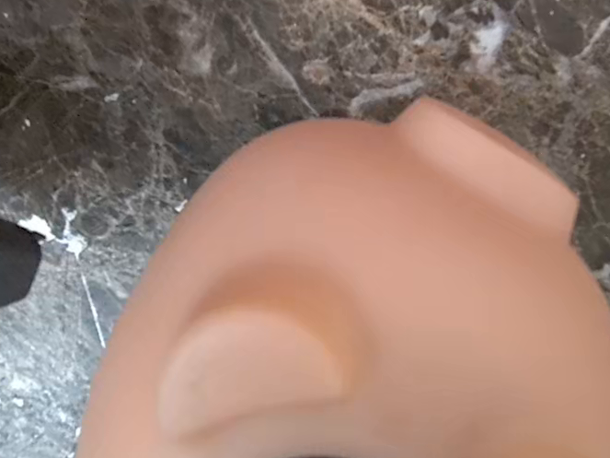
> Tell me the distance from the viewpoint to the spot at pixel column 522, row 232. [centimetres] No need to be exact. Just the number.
10
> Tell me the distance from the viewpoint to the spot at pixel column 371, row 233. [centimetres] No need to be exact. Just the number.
10
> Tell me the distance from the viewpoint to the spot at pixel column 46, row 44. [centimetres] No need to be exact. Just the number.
19
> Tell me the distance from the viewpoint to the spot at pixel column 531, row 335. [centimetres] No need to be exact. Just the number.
9
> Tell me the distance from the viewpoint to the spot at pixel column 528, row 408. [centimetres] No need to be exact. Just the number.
9
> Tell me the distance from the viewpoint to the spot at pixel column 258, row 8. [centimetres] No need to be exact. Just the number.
19
